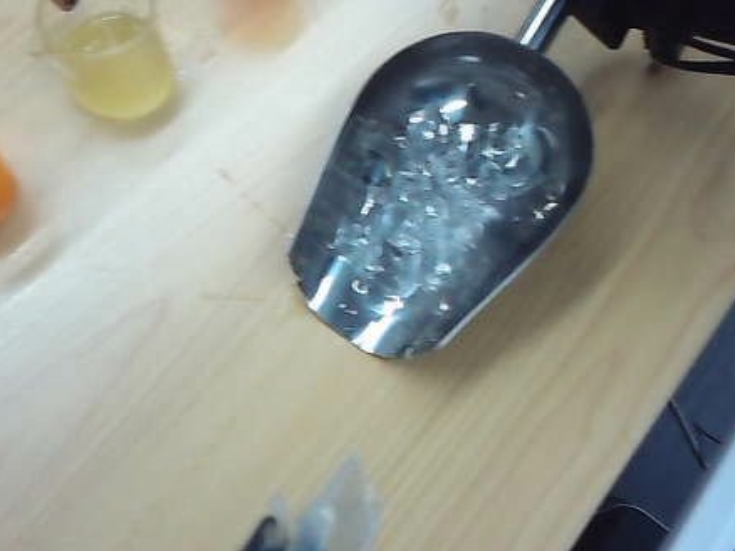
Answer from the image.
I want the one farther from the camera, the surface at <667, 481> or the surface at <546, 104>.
surface at <667, 481>

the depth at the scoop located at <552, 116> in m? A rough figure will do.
0.37

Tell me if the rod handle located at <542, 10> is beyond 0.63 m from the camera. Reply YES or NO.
NO.

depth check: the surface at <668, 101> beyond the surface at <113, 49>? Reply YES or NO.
YES.

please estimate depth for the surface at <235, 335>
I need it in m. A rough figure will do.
0.37

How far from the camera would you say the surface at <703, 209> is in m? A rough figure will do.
0.41

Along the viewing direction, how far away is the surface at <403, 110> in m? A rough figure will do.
0.38

